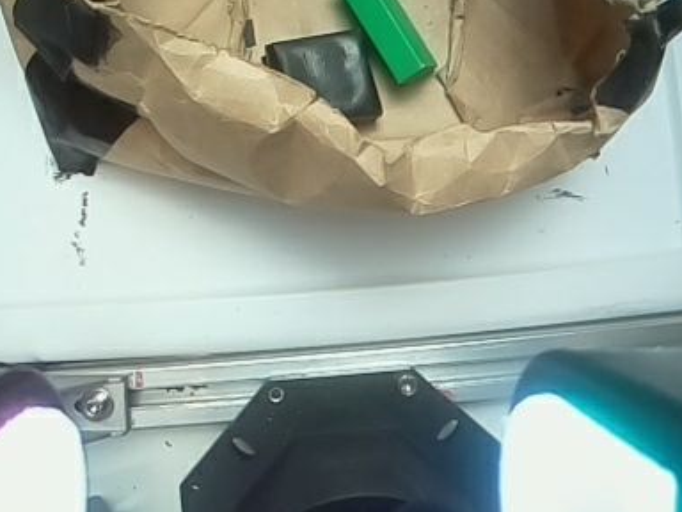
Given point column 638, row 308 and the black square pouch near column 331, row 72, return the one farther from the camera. Point column 638, row 308 is the farther one.
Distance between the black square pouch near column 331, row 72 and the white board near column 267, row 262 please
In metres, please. I get 0.096m.
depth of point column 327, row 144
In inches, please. Point column 327, row 144 sits about 6.8in away.
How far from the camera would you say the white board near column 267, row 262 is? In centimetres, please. About 28.7cm.
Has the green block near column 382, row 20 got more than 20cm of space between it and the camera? yes
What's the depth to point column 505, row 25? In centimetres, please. Roughly 29.3cm from the viewpoint.
